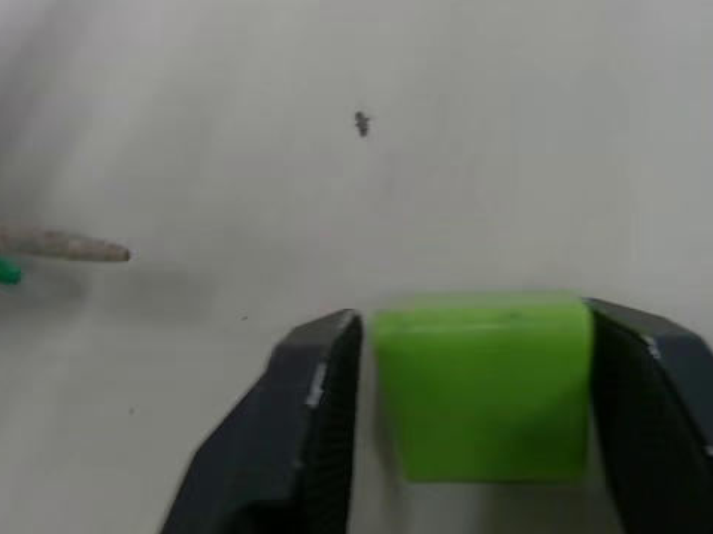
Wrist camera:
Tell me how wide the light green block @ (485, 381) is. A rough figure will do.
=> ~3 centimetres
